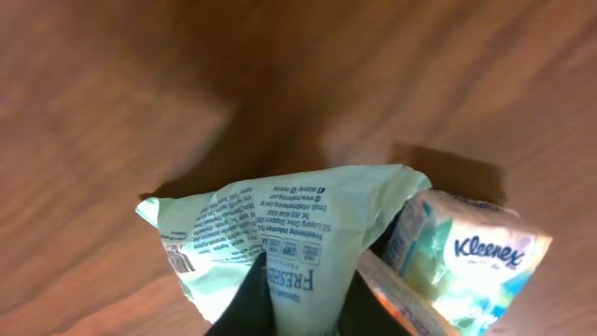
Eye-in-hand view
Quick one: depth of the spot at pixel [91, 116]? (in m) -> 0.125
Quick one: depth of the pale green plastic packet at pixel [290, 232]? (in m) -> 0.075
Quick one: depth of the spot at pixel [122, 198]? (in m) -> 0.140
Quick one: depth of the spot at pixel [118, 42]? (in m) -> 0.115
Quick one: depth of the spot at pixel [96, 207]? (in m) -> 0.141
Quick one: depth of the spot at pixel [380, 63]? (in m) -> 0.120
